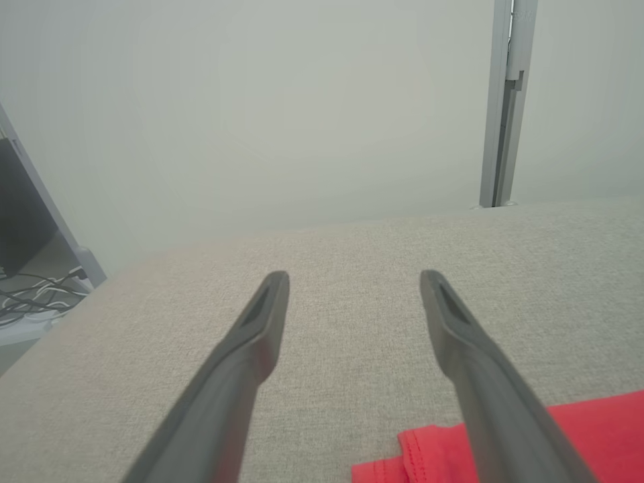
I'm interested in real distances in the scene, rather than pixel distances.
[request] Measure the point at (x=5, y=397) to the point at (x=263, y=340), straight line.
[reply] My estimate is 13.4 inches.
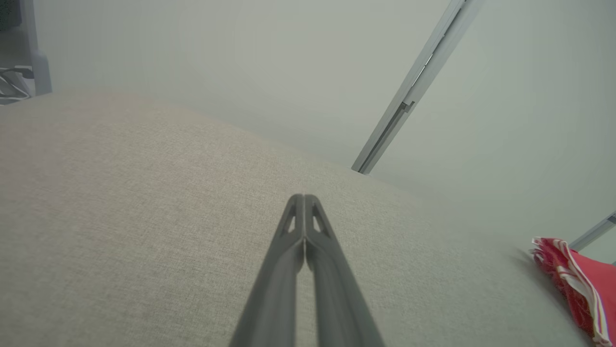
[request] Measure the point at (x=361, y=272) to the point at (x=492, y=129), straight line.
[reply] My estimate is 27.5 inches.
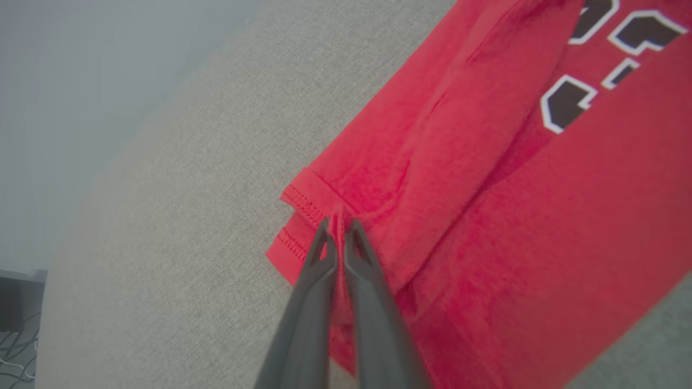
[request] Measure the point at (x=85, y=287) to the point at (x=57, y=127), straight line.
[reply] My estimate is 17.5 inches.
